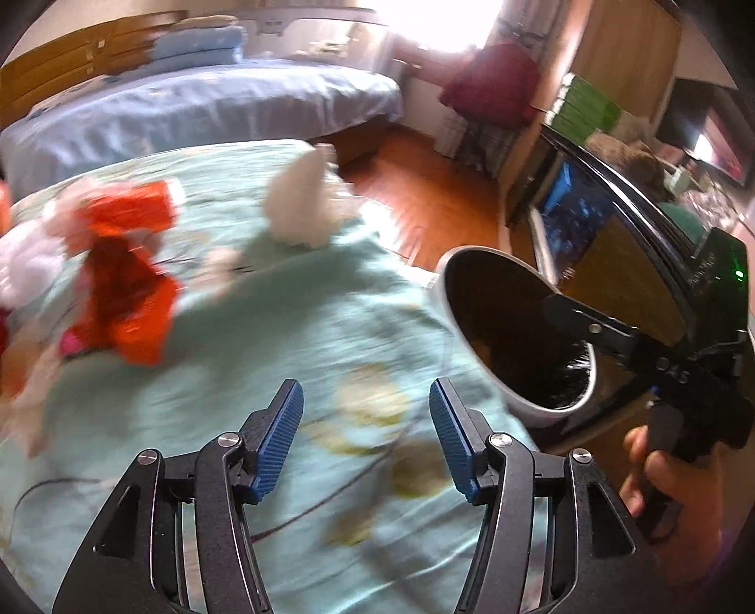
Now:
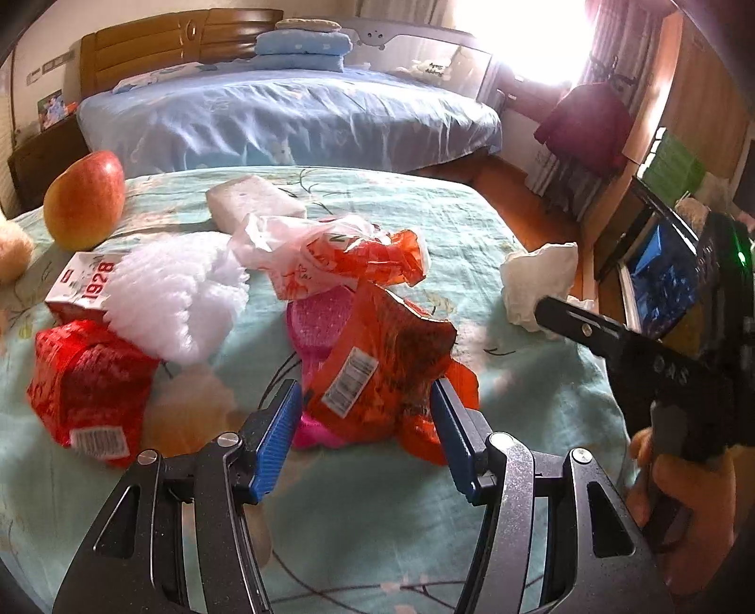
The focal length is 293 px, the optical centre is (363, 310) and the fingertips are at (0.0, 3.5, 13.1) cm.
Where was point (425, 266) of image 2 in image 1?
[174, 207]
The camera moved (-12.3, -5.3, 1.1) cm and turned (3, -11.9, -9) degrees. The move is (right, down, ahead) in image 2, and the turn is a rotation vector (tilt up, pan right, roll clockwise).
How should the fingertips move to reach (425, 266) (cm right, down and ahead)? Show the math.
In image 1: (174, 207)
Lens distortion: too large to triangulate
Depth ≈ 18.1 cm
Right of the camera ≈ 4.0 cm
Down from the camera ≈ -2.8 cm
From the fingertips = (right, down, depth) − fingertips = (4.0, -2.8, 18.1) − (0.0, 3.5, 13.1) = (4.0, -6.3, 5.0) cm
Would closing now pinch that exact spot? no
